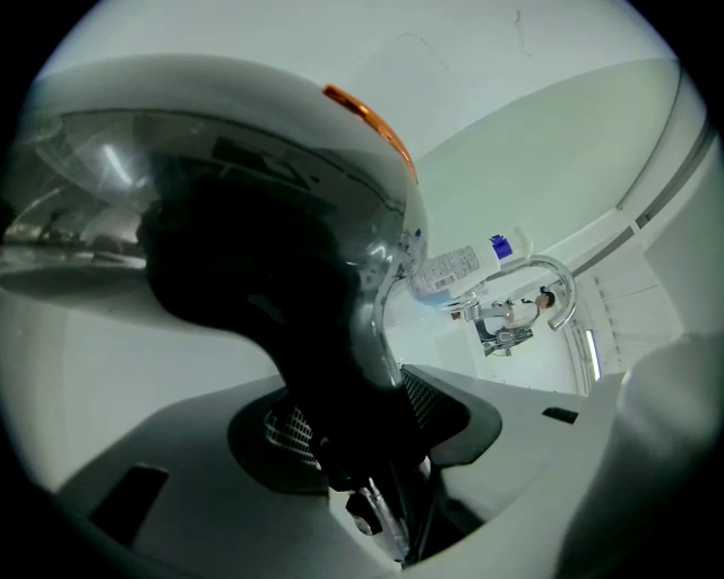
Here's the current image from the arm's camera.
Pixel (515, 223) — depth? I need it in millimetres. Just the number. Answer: 530
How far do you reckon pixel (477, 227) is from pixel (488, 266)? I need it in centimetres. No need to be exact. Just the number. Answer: 47
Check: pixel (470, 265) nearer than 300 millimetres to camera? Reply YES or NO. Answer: YES
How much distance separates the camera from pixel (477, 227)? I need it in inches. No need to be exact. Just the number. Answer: 21
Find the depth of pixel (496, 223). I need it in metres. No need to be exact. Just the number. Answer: 0.51
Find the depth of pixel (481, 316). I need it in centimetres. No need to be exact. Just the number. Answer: 33
